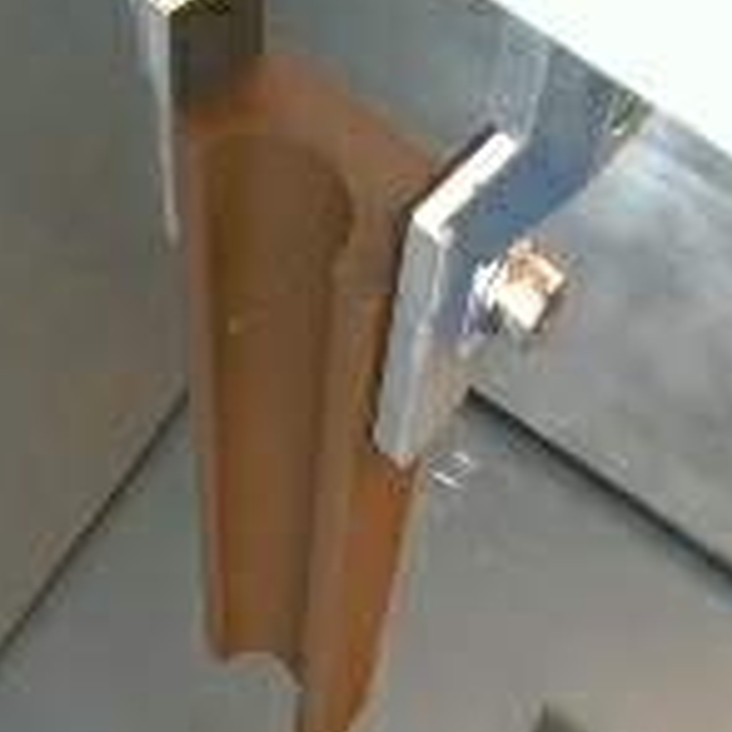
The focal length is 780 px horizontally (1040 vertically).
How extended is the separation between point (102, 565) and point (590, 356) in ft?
0.838

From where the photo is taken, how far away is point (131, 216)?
0.379 meters

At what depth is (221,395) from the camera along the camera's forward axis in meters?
0.173

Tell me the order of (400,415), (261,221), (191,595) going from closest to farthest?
(400,415), (261,221), (191,595)

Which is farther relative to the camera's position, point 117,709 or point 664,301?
point 664,301

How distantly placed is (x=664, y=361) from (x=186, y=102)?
32.7 cm

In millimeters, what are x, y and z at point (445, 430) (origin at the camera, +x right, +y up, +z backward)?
(41, -26, -426)

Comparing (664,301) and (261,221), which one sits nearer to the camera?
(261,221)

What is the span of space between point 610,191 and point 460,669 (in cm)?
19.4

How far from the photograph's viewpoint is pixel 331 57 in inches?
17.66

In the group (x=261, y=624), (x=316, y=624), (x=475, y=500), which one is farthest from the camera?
(x=475, y=500)

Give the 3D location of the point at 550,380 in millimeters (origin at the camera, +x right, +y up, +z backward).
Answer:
(93, -7, -420)

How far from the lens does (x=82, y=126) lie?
36.1 centimetres

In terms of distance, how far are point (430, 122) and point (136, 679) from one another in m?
0.264

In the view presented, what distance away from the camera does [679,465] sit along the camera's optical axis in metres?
0.407

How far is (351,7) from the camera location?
0.446 meters

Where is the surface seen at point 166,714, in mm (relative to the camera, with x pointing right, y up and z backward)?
(-86, -114, -324)

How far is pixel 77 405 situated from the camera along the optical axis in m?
0.351

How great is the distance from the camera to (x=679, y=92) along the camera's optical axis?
0.252 ft

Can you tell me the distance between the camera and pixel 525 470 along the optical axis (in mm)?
422

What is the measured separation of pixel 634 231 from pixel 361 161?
31.0 cm

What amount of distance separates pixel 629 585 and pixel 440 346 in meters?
0.318

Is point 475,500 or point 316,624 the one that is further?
point 475,500
